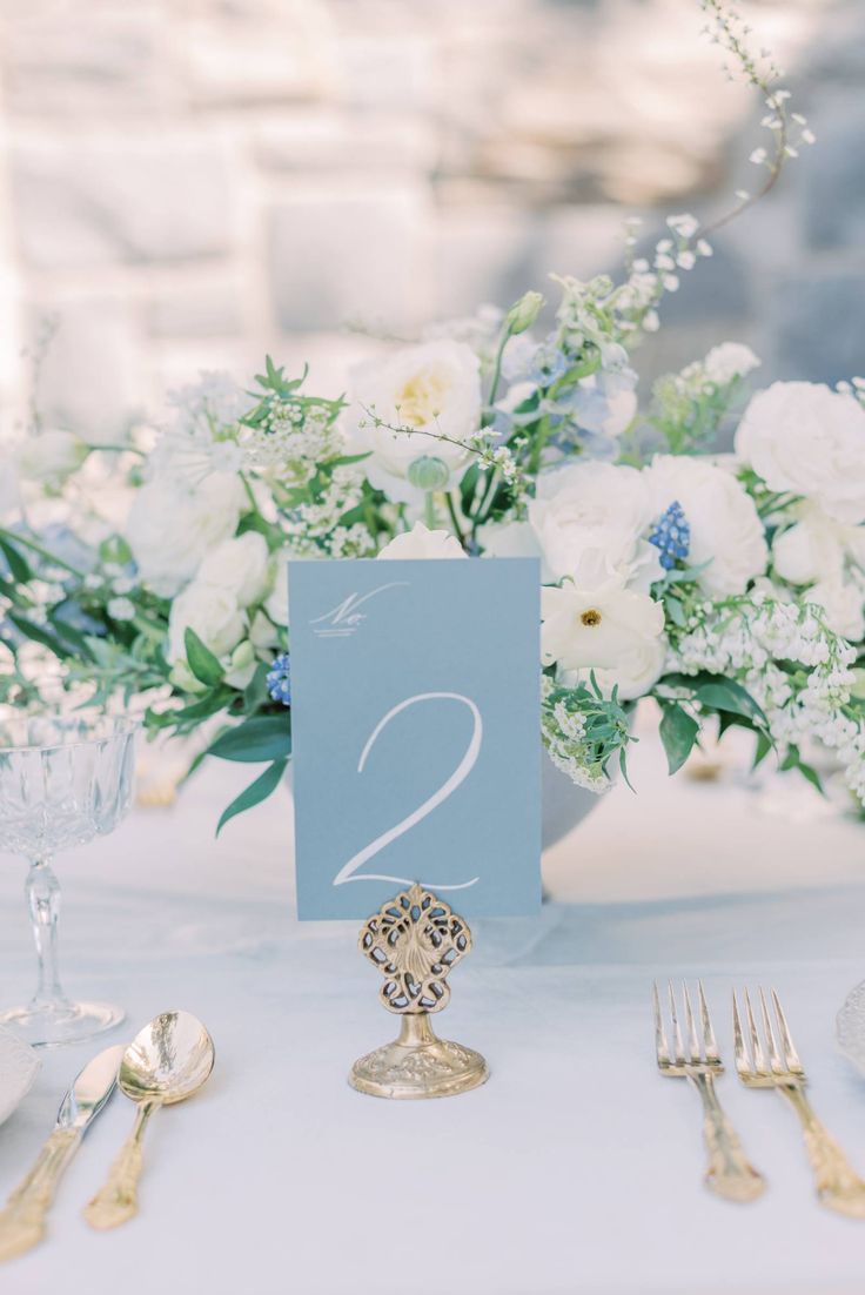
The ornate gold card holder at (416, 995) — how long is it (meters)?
About 0.105 m.
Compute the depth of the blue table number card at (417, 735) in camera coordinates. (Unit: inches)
About 37.5 in.
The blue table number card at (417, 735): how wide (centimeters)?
About 12.1 cm.
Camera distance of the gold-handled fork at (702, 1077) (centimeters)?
About 93.1 cm.
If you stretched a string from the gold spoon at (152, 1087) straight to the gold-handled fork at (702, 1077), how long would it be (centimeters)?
About 26.5 cm.
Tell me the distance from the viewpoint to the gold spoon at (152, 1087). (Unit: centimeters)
About 93.6 cm.
